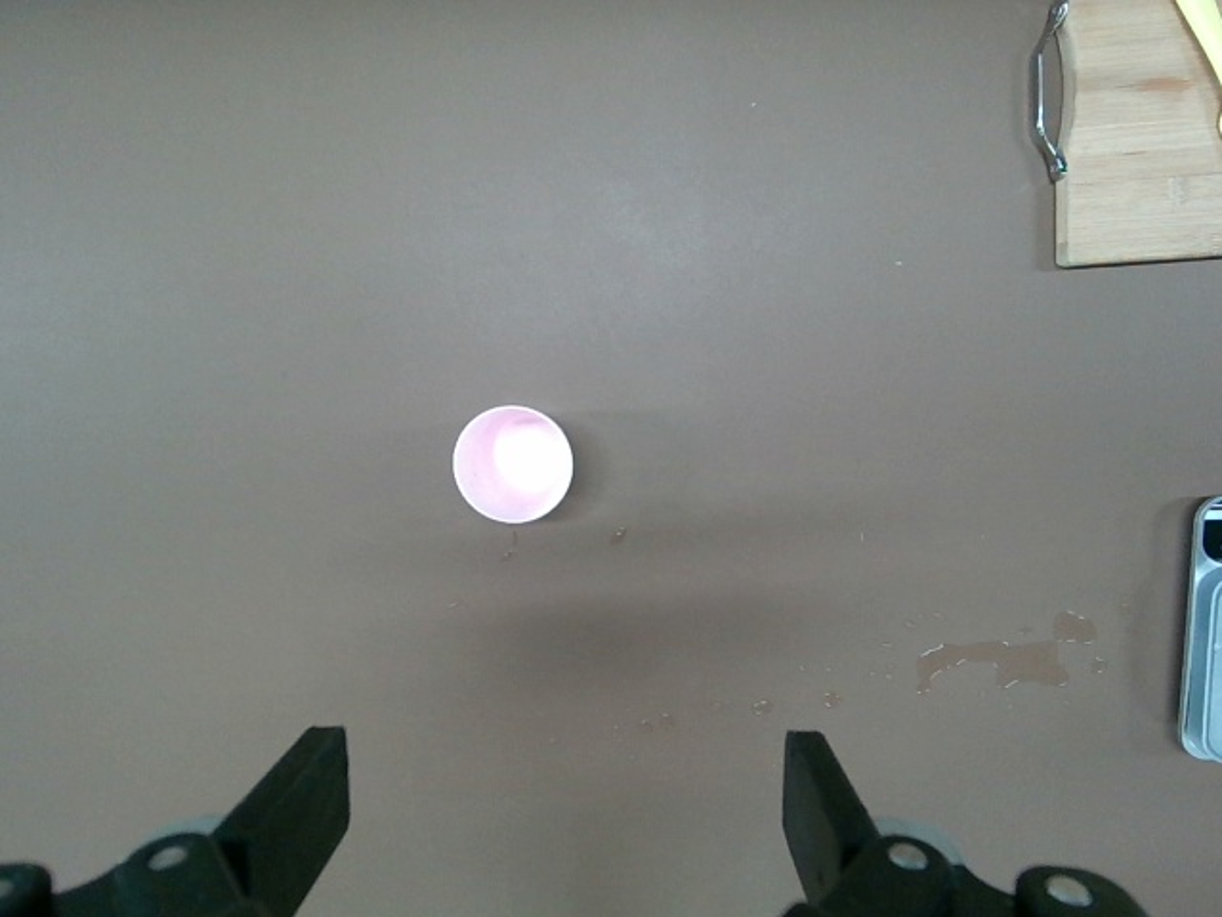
(1) Is the pink cup more than 2.4 in in width?
Solution: yes
(2) what depth is the pink cup at
Solution: Estimated at 21.5 in.
